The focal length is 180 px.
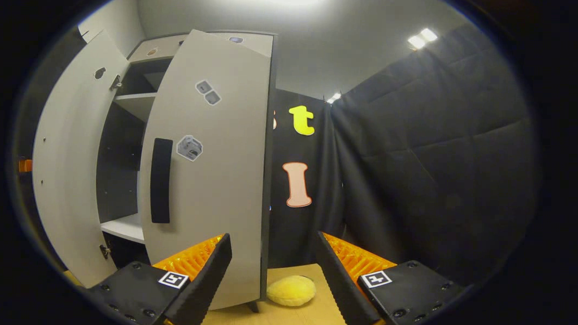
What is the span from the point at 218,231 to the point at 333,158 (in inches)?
35.96

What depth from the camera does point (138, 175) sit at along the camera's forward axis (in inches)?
19.58

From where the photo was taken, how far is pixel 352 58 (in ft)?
4.305

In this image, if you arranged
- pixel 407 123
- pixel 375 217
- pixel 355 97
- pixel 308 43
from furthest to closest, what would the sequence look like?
pixel 308 43 > pixel 355 97 > pixel 375 217 > pixel 407 123

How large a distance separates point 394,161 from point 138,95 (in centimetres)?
100.8

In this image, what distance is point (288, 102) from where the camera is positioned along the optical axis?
1114 mm

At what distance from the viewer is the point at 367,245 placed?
0.790 m

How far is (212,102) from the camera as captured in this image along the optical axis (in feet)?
1.038

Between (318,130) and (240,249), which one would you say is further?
(318,130)

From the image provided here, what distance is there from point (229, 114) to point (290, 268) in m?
0.948

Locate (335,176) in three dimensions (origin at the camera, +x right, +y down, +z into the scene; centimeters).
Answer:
(28.7, 10.1, 104.8)

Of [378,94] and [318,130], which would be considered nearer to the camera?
[378,94]

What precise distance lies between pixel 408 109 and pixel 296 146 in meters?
0.667

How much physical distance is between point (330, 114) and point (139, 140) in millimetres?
1189

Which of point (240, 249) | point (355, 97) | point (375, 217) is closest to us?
point (240, 249)

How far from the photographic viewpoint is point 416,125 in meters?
0.601

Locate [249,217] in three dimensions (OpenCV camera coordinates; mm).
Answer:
(-81, 130, 339)

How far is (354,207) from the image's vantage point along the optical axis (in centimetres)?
92.8

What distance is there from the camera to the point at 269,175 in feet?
1.214

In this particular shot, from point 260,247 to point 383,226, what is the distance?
0.698 meters

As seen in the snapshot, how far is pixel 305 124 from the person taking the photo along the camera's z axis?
1111 millimetres

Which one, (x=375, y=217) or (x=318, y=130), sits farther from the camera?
(x=318, y=130)

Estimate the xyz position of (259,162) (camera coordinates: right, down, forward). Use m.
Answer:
(-0.063, -0.001, 0.361)
